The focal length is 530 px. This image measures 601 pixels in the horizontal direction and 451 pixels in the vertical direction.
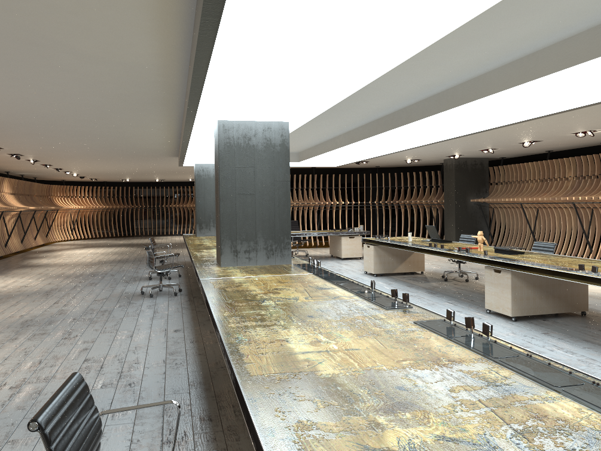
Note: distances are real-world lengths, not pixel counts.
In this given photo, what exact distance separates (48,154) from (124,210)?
14.2 metres

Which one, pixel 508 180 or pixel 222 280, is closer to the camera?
pixel 222 280

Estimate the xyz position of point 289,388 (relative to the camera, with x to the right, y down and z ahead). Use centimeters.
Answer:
(-4, 67, 218)

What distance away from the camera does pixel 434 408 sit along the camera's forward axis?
1.95 m

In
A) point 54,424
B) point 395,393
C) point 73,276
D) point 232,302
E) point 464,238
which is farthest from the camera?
point 73,276

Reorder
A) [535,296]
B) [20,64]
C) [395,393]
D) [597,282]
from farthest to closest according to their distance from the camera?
[535,296]
[597,282]
[20,64]
[395,393]

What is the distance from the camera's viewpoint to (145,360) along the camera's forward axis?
5.20 m

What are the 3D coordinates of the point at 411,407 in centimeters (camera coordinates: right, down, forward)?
(41, 67, 195)

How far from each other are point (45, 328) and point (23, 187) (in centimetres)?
1466

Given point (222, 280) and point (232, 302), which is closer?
point (232, 302)

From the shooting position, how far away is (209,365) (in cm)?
499

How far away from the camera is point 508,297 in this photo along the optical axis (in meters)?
6.61

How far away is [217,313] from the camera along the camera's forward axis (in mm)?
3726

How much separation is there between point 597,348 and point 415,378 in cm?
399

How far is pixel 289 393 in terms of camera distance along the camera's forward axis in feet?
6.98

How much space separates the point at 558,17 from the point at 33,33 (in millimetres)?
3762

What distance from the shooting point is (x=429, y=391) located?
2.12m

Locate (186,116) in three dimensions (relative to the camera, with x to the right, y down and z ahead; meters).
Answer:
(-1.33, -1.27, 6.16)

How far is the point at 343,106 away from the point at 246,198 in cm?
179

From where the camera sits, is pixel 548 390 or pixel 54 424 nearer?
pixel 54 424

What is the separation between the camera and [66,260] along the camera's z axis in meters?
15.2

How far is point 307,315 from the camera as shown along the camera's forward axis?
359cm

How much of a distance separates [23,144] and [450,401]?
1071cm
